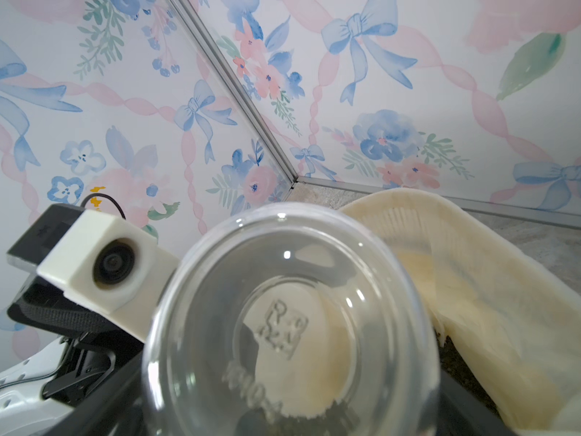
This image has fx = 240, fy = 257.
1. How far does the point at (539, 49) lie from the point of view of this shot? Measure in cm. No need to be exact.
32 cm
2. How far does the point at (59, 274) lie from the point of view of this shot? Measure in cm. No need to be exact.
9 cm
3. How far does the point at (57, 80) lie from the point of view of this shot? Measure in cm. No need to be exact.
47 cm
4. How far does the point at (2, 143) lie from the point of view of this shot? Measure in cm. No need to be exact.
43 cm
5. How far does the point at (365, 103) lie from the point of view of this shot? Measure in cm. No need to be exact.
53 cm
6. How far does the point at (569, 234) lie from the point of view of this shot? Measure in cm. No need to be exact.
43 cm
